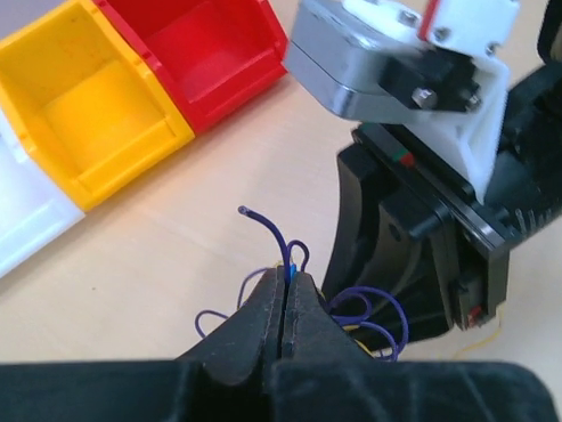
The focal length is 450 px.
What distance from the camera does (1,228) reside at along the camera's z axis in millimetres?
443

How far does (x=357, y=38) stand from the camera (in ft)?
0.386

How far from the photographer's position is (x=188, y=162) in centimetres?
44.0

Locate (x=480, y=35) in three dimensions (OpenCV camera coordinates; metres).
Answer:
(0.054, -0.047, 0.119)

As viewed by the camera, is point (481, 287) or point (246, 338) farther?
point (481, 287)

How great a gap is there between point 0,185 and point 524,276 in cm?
49.8

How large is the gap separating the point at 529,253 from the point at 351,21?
0.981 ft

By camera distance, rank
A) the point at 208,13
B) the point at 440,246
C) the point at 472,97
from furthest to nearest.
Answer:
the point at 208,13, the point at 440,246, the point at 472,97

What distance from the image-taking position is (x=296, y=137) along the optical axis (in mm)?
431

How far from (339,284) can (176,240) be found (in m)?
0.233

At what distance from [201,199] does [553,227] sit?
1.007ft

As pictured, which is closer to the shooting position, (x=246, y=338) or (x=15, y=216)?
(x=246, y=338)

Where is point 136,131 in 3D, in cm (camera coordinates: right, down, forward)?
(-14.6, -8.0, 46.2)

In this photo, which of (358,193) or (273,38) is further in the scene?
(273,38)

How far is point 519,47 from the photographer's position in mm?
428

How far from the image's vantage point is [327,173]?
410 mm

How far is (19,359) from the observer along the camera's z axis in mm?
389

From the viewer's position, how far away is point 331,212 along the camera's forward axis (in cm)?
39.3

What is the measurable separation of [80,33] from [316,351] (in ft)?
1.576

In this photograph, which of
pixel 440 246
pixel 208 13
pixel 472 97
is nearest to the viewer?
pixel 472 97

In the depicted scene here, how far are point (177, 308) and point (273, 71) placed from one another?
0.767 feet

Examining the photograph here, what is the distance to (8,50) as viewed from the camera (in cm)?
43.7

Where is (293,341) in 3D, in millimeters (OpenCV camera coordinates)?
(2, 25, 86)
